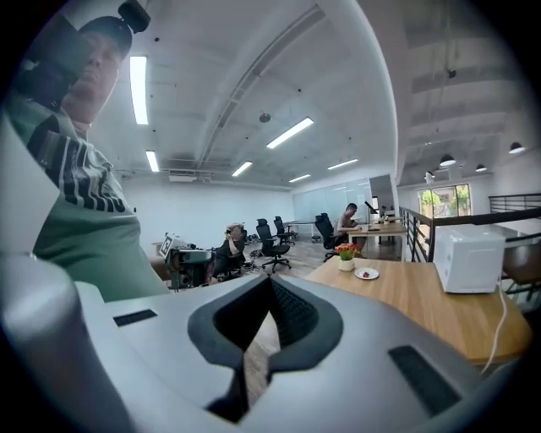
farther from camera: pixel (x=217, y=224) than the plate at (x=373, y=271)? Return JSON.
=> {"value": true}
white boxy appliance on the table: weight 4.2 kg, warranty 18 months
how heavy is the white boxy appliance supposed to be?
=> it's listed as weighing 4.2 kg.
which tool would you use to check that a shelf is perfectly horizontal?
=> a spirit level
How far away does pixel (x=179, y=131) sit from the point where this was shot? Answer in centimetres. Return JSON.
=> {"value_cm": 235}
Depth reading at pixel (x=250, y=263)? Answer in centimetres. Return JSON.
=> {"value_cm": 289}
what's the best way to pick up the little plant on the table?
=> hold the pot, not the blooms
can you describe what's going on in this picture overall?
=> it's a wide fisheye view of a bright, open office with white walls, long ceiling lights and black swivel chairs. a wooden table on the right has a white boxy appliance, a small potted plant and a plate on it. someone in a cap stands close by on the left, and a couple of other people are sitting further back.
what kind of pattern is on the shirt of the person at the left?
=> it has pale stripes over a dark patch.
